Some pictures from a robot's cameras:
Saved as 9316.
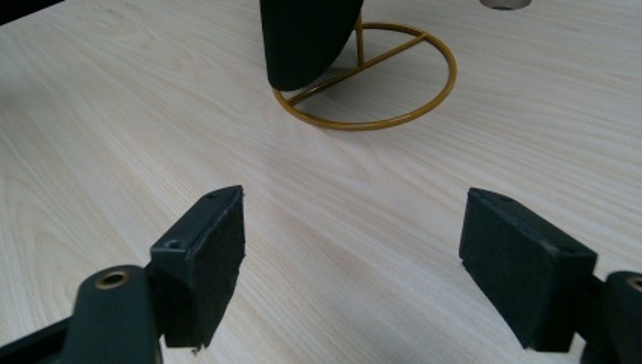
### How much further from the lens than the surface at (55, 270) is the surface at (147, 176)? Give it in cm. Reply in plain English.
The additional distance from the camera to the surface at (147, 176), beyond the surface at (55, 270), is 4.2 centimeters.

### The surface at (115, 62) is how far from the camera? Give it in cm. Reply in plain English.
The depth at the surface at (115, 62) is 36.1 centimeters.

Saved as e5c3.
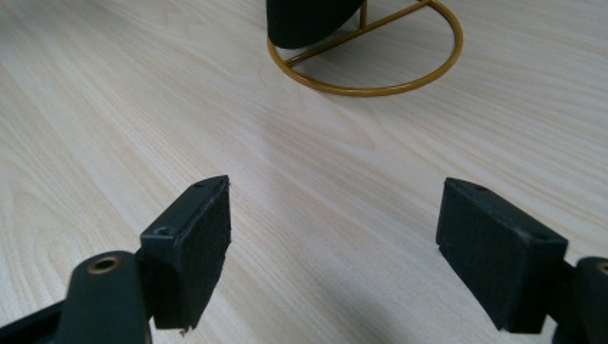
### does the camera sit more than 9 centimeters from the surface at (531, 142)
Yep.

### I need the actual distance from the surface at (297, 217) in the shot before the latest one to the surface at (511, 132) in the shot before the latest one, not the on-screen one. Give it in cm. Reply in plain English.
From the surface at (297, 217) in the shot before the latest one to the surface at (511, 132) in the shot before the latest one it is 15.7 centimeters.

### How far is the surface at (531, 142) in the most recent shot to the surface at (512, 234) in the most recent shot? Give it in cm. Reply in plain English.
The direct distance between the surface at (531, 142) in the most recent shot and the surface at (512, 234) in the most recent shot works out to 15.4 centimeters.

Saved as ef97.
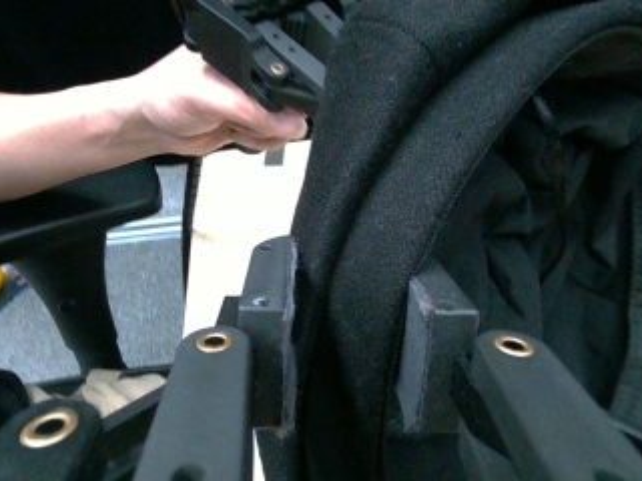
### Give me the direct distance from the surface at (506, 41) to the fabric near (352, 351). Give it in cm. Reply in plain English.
The straight-line distance between the surface at (506, 41) and the fabric near (352, 351) is 6.4 centimeters.

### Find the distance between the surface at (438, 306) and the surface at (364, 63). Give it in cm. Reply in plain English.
The real-world distance between the surface at (438, 306) and the surface at (364, 63) is approximately 4.7 centimeters.

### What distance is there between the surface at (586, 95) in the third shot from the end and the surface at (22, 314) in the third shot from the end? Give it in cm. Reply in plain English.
The surface at (586, 95) in the third shot from the end and the surface at (22, 314) in the third shot from the end sit about 39.0 centimeters from each other.

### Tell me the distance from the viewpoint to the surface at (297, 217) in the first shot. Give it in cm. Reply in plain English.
The camera is separated from the surface at (297, 217) in the first shot by 20.2 centimeters.

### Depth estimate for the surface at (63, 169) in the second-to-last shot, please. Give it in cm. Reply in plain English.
The estimated depth of the surface at (63, 169) in the second-to-last shot from the camera is 20.1 centimeters.

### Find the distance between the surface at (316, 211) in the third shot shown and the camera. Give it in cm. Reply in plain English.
The camera sees the surface at (316, 211) in the third shot shown at a depth of 8.7 centimeters.

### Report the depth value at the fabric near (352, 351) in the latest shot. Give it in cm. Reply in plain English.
The picture puts the fabric near (352, 351) in the latest shot at a depth of 8.2 centimeters.

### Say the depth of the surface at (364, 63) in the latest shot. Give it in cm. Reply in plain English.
The distance between the lens and the surface at (364, 63) in the latest shot is 8.3 centimeters.

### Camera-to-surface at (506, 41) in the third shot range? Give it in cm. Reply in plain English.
From where the picture was taken, the surface at (506, 41) in the third shot is about 8.2 centimeters away.

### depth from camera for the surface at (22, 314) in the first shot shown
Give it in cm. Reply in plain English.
The camera sees the surface at (22, 314) in the first shot shown at a depth of 18.3 centimeters.

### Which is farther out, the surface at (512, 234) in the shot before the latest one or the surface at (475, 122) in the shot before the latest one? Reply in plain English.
Between the surface at (512, 234) in the shot before the latest one and the surface at (475, 122) in the shot before the latest one, the object deeper in the scene is the surface at (475, 122) in the shot before the latest one.

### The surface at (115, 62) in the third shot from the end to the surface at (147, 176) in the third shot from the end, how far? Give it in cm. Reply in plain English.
As the crow flies, the surface at (115, 62) in the third shot from the end to the surface at (147, 176) in the third shot from the end is 20.1 centimeters.

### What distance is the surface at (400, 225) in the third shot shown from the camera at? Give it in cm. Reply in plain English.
Looking through the camera, the surface at (400, 225) in the third shot shown is about 7.7 centimeters away.

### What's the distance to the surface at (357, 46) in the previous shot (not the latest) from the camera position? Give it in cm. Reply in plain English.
The camera is separated from the surface at (357, 46) in the previous shot (not the latest) by 25.4 centimeters.

